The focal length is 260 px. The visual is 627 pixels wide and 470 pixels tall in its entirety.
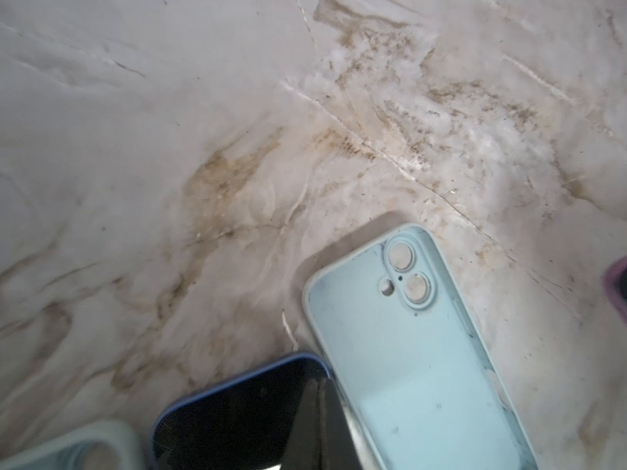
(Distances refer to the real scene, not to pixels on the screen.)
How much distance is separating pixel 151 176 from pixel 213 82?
0.052 metres

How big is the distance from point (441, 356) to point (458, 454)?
0.150ft

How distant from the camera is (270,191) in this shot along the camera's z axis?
13.0 cm

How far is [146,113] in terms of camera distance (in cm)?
12.2

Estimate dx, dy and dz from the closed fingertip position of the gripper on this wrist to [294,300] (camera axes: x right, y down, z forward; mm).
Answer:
(-10, -26, 32)

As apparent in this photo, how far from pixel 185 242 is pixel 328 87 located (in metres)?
0.106

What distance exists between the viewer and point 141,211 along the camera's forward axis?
0.377 feet

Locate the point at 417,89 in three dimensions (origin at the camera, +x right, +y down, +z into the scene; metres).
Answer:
(0.063, -0.082, 0.162)

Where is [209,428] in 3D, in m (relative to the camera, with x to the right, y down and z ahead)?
(-0.040, 0.069, 0.098)

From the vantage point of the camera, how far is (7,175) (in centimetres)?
10.6

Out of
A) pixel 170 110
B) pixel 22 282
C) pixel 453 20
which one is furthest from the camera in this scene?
pixel 453 20

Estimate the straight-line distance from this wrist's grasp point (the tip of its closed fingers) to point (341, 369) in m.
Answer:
0.034

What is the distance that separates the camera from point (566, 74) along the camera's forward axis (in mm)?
199

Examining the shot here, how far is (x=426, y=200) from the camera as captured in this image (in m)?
0.151

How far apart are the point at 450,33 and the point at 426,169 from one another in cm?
9.2

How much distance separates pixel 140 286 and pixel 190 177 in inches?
1.92

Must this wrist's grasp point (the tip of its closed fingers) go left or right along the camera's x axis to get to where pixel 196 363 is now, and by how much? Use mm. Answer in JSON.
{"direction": "left", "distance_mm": 50}

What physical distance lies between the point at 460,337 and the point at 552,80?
0.627ft

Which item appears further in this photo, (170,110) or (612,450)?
(612,450)

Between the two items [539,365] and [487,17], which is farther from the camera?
[487,17]

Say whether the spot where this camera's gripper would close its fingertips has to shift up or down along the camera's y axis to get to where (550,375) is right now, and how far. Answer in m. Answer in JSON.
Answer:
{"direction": "down", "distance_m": 0.024}

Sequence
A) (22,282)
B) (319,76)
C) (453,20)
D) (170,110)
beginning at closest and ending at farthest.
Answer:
(22,282)
(170,110)
(319,76)
(453,20)

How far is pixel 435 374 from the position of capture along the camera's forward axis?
13.2cm

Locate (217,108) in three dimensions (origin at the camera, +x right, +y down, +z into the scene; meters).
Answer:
(-0.046, -0.056, 0.130)

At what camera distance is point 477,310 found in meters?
0.148

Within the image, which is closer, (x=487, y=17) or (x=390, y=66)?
(x=390, y=66)

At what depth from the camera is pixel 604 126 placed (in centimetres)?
20.1
